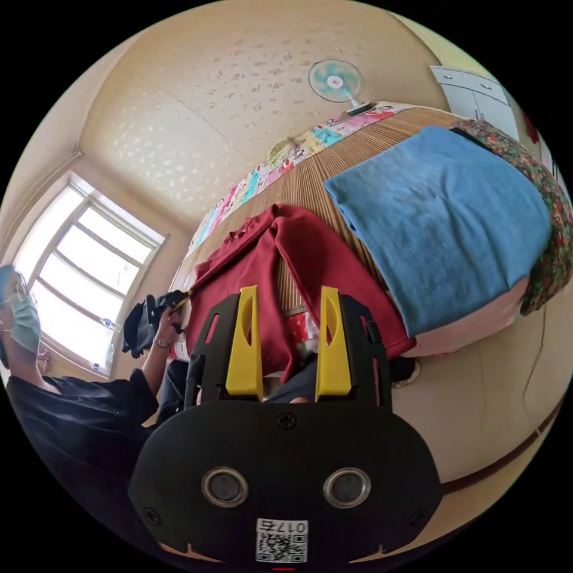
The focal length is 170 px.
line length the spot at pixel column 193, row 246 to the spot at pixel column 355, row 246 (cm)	161.6
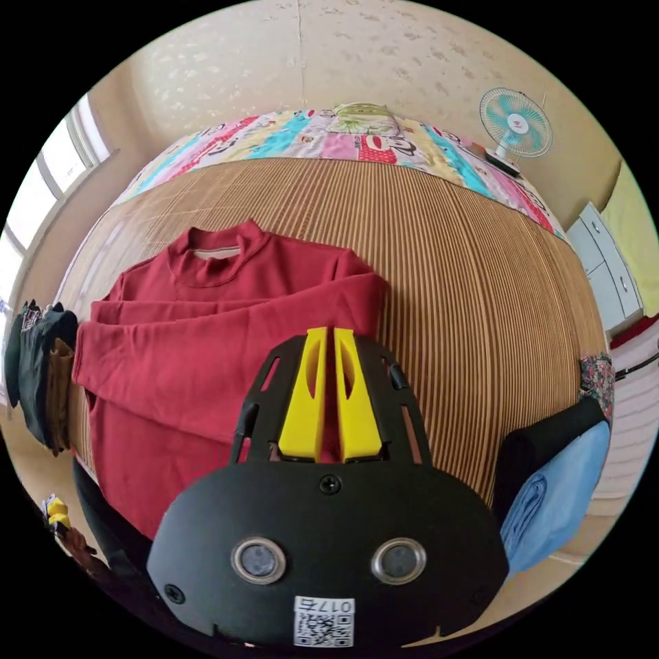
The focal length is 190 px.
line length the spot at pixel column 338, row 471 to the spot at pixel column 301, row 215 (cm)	37.2
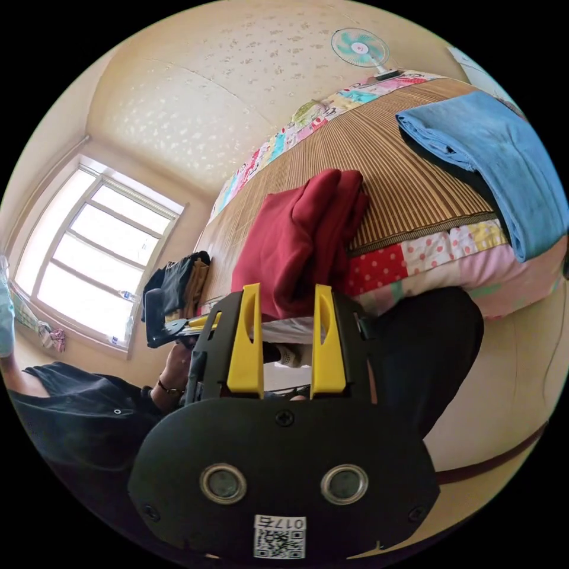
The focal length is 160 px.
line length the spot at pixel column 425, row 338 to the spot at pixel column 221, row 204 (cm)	164.2
